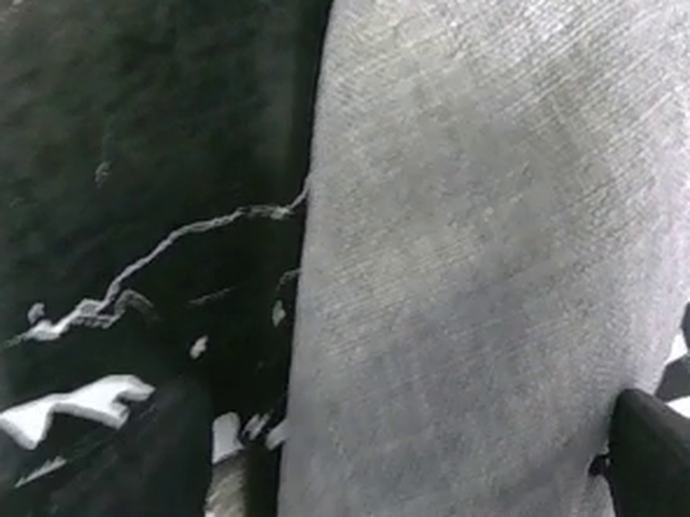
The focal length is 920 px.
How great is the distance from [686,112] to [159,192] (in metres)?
0.084

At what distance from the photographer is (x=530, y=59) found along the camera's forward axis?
0.130 m

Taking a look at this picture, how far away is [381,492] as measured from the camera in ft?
0.467

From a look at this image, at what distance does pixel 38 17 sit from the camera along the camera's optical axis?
5.44 inches

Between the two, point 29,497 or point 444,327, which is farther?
point 444,327

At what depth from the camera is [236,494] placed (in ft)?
0.524

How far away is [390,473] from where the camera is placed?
0.465 ft

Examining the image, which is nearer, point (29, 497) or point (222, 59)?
point (29, 497)

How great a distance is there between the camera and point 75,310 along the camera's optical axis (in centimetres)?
14.7

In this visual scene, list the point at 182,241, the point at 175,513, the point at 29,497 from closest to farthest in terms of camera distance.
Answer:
the point at 29,497
the point at 175,513
the point at 182,241

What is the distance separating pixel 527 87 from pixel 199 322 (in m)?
0.065

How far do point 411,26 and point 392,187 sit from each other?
2.3cm

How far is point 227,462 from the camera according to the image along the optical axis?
158 mm

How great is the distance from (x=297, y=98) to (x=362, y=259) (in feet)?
0.098

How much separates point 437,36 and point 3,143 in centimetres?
6.6

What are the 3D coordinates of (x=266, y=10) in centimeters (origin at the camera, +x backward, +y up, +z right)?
(-14.6, 3.9, -1.2)

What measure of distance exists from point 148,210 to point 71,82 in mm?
22

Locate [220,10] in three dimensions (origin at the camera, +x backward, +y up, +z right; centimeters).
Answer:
(-14.4, 3.8, -1.9)

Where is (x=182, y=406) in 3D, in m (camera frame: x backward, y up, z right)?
(-0.137, -0.022, -0.024)

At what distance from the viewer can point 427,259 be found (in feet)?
0.448

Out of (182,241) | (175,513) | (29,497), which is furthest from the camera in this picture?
(182,241)

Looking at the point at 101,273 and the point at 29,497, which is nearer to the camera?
the point at 29,497

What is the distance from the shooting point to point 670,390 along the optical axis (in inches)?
7.03
